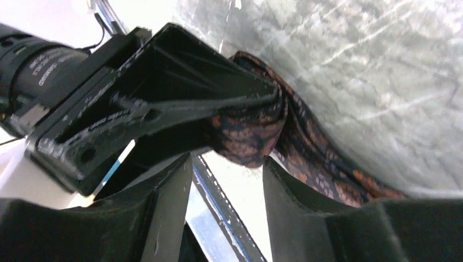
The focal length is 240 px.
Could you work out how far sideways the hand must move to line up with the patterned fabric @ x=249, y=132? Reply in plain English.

The left/right gap between the gripper fingers and the patterned fabric @ x=249, y=132 measures 14 mm to the right.

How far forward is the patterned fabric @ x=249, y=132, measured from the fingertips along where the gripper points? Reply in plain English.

The gripper's remaining advance to be level with the patterned fabric @ x=249, y=132 is 10 mm.

